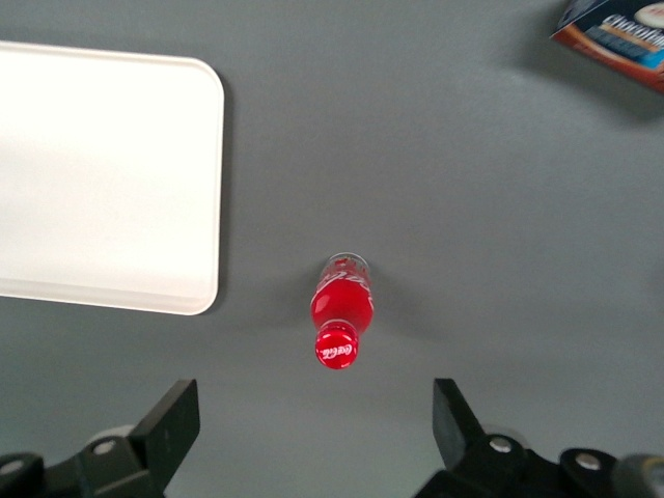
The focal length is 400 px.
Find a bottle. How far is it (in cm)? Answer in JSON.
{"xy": [342, 305], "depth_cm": 30.0}
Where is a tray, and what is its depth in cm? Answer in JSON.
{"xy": [111, 134], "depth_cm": 41.7}
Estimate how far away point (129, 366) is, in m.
0.470
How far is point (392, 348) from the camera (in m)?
0.454
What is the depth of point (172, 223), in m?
0.433
